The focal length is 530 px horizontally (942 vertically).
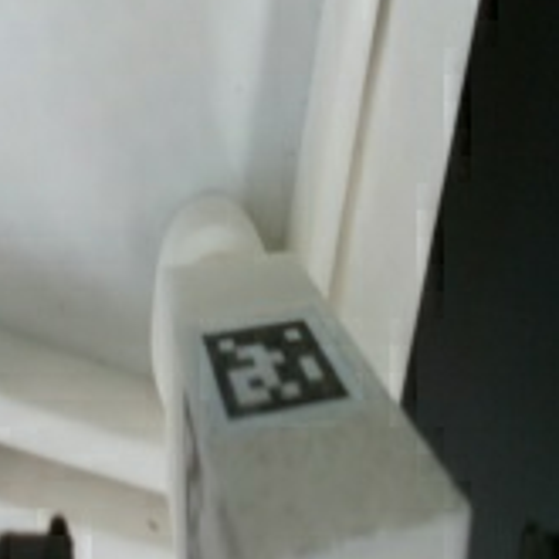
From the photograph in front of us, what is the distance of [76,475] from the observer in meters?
0.14

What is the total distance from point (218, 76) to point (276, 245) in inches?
1.29

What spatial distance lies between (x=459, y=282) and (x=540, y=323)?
3.1 centimetres

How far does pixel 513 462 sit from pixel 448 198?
0.06m

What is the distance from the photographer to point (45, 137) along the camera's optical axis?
0.475ft

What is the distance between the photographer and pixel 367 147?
0.13 m

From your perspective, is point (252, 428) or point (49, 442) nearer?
point (252, 428)

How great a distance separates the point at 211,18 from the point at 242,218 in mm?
32

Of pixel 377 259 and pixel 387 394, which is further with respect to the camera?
pixel 377 259

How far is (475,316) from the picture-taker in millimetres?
178

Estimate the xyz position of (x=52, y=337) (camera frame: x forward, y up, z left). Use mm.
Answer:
(153, -9, 66)

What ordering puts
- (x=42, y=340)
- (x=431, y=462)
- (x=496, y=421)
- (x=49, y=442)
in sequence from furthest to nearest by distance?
(x=496, y=421) → (x=42, y=340) → (x=49, y=442) → (x=431, y=462)

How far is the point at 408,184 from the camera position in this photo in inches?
5.39

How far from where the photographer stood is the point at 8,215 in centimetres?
14.6

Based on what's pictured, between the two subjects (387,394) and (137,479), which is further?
(137,479)

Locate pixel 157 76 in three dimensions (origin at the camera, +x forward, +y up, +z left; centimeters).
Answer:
(14.8, 3.2, 3.4)

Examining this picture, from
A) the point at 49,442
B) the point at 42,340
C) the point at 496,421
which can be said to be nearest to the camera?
the point at 49,442

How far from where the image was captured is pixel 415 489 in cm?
7.3

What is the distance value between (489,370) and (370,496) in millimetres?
124

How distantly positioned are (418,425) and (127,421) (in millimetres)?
95

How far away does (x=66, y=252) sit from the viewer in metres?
0.15

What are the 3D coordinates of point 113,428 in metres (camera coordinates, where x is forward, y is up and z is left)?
(0.137, -0.022, 0.043)

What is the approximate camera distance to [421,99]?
134 millimetres
